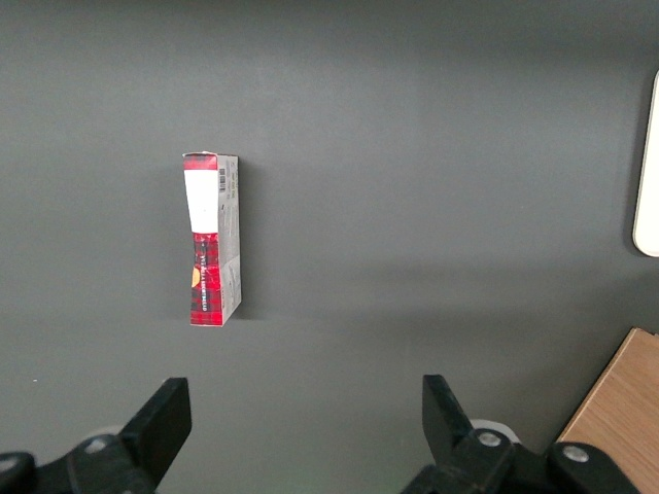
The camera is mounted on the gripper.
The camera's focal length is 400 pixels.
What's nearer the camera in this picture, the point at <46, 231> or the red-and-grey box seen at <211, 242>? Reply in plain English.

The nearer one is the red-and-grey box seen at <211, 242>.

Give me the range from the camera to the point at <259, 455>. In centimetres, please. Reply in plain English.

62.8 cm or so.

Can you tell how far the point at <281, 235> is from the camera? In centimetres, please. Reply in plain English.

The depth is 55.1 cm.

